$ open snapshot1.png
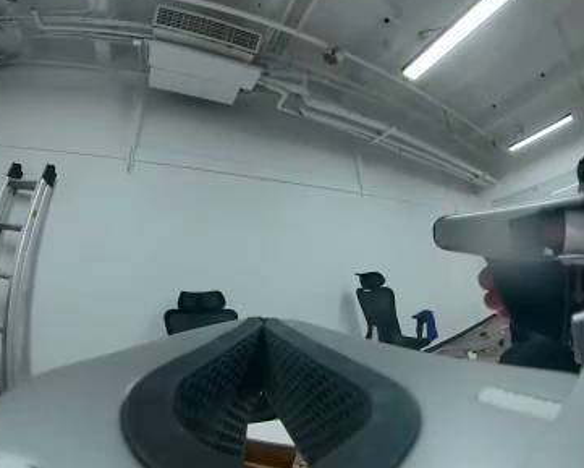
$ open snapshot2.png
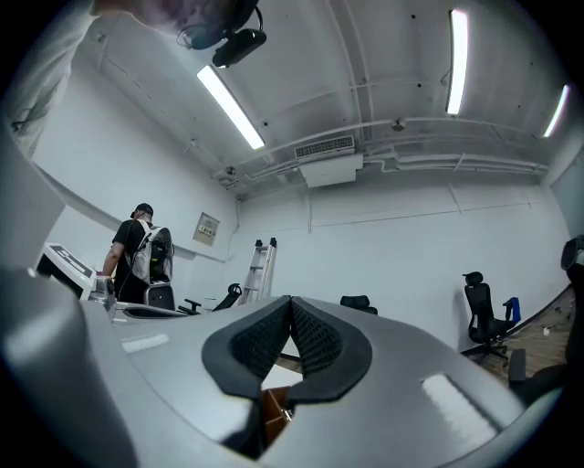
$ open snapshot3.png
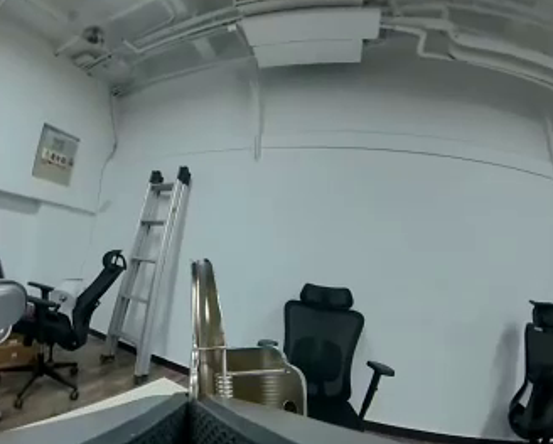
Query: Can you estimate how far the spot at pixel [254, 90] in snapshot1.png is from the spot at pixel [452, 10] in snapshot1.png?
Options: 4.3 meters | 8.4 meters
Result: 4.3 meters
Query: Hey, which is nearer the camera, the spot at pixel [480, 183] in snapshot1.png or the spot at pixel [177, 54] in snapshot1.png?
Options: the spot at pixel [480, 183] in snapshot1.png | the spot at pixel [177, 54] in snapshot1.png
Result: the spot at pixel [177, 54] in snapshot1.png
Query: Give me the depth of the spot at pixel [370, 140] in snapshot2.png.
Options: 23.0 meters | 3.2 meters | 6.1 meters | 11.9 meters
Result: 3.2 meters
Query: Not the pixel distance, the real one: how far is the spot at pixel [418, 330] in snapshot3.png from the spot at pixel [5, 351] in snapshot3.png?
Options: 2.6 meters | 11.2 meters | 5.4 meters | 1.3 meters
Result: 5.4 meters
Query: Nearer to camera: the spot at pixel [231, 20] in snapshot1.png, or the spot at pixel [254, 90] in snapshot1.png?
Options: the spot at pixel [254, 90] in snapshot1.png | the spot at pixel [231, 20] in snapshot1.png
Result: the spot at pixel [231, 20] in snapshot1.png
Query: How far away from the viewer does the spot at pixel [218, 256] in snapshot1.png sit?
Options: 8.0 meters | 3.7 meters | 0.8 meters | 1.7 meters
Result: 3.7 meters
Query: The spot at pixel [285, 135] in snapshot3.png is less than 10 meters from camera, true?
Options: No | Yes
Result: Yes
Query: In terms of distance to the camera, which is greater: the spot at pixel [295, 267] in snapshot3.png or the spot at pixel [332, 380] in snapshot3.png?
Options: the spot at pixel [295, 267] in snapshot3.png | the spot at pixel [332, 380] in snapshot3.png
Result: the spot at pixel [295, 267] in snapshot3.png
